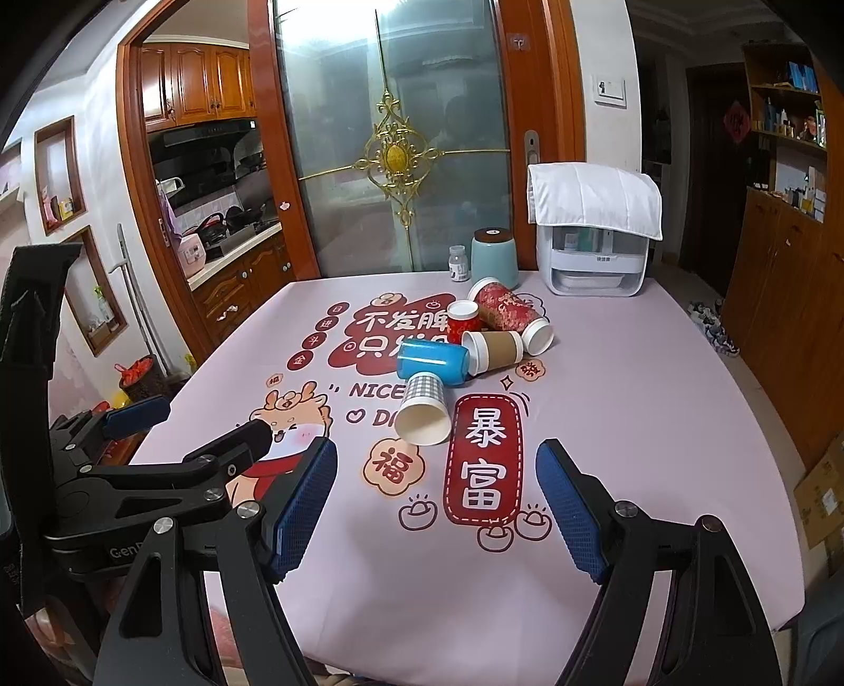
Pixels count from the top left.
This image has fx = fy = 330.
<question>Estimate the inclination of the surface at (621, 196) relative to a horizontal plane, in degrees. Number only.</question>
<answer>55</answer>
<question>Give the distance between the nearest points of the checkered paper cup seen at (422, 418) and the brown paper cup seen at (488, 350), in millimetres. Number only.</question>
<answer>72</answer>
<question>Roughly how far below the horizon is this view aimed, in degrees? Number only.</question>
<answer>35</answer>
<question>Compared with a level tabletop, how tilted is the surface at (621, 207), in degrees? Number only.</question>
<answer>65</answer>
